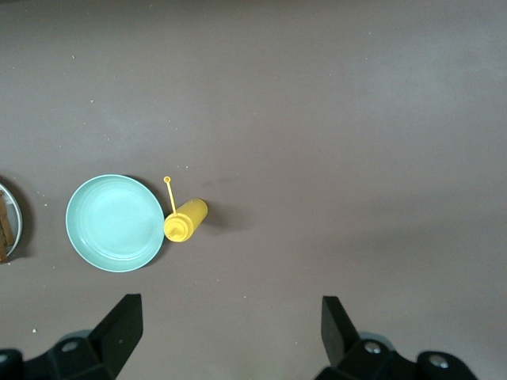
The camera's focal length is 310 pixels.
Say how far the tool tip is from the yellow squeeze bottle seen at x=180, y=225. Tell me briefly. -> About 0.326 m.
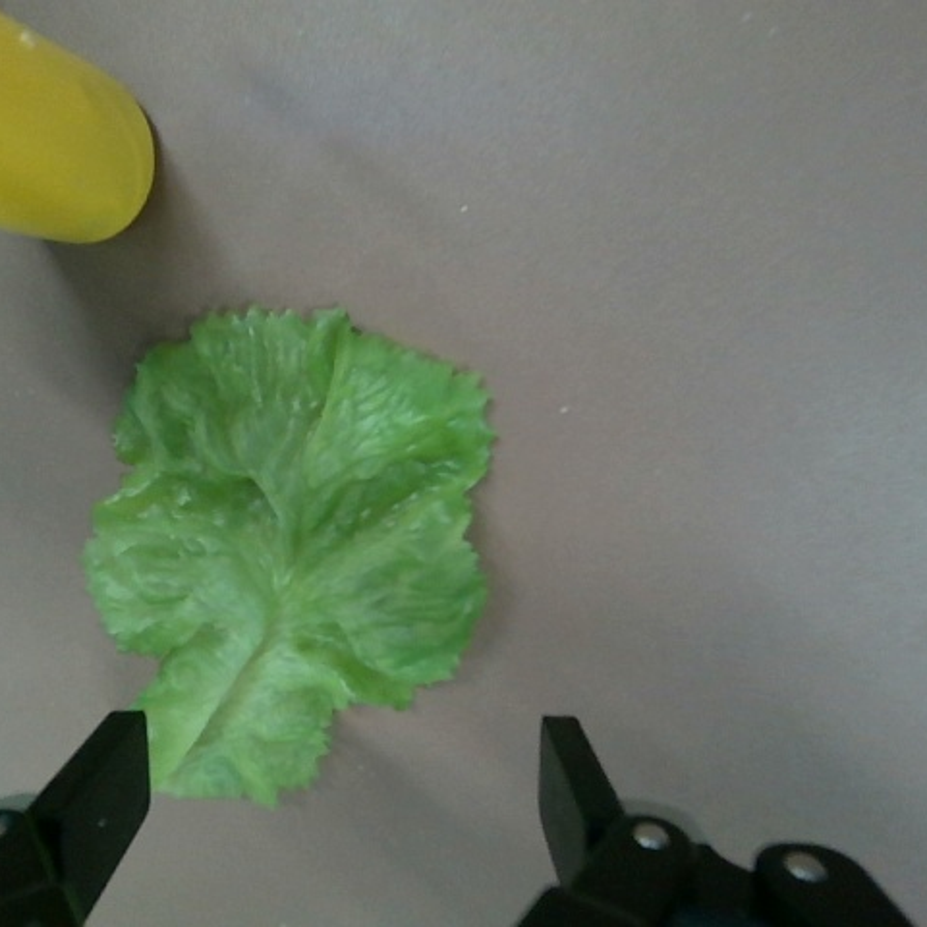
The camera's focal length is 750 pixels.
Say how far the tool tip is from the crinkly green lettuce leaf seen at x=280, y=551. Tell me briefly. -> About 0.065 m.
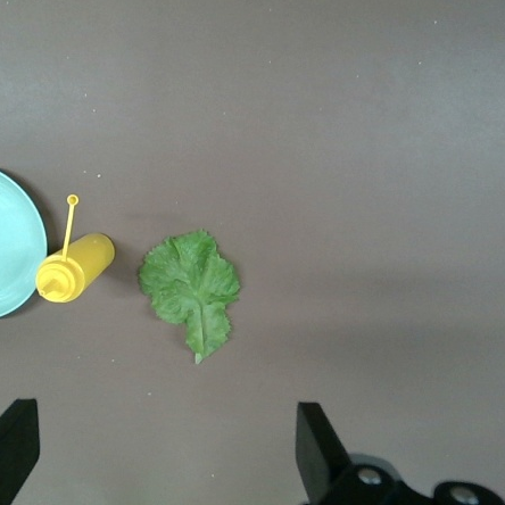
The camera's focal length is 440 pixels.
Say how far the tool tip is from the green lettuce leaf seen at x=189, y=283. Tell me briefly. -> About 0.387 m.
